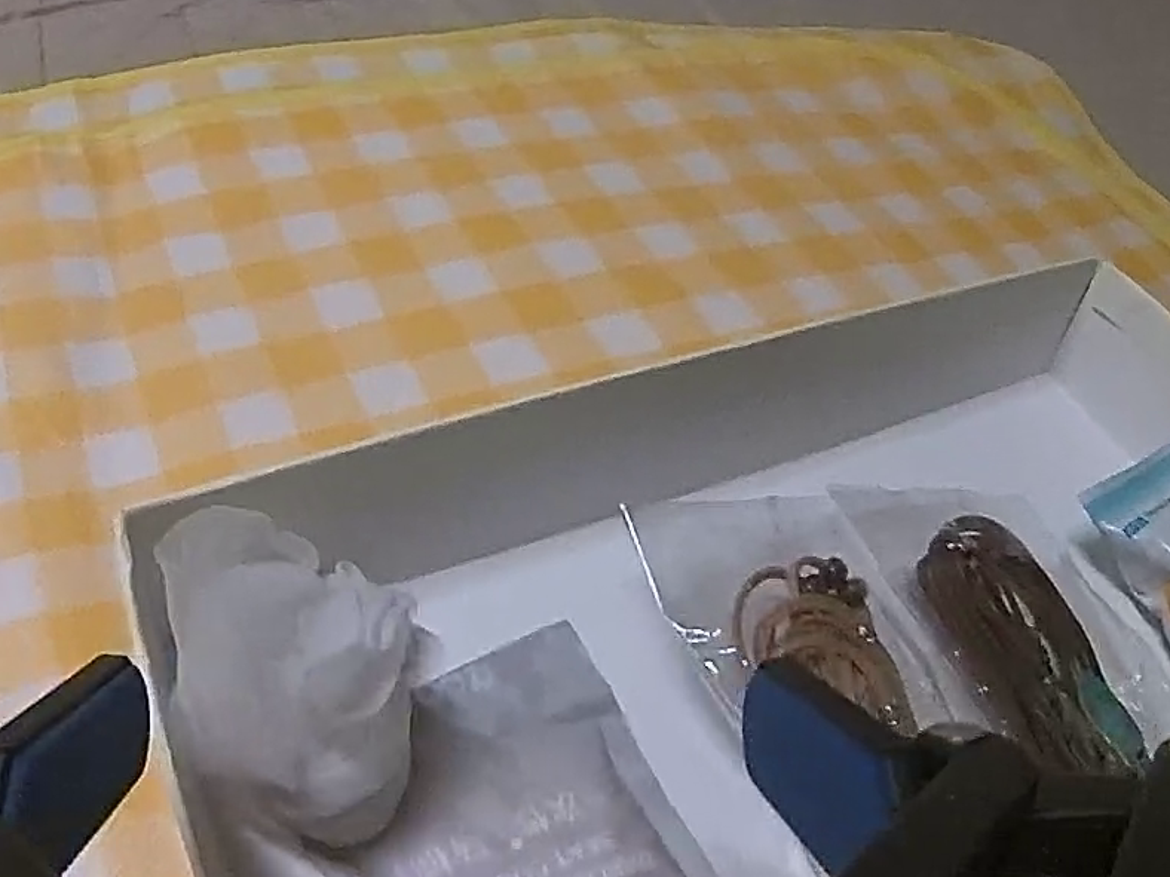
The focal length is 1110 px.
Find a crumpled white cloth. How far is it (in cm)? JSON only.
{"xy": [302, 656], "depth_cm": 19.3}
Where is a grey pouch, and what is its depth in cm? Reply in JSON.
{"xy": [539, 805], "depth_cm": 21.4}
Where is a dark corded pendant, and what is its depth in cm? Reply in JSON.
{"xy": [1014, 641], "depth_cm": 25.2}
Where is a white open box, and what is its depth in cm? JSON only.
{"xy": [599, 441], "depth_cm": 27.2}
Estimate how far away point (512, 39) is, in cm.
47.6
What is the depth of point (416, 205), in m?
0.39
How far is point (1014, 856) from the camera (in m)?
0.08
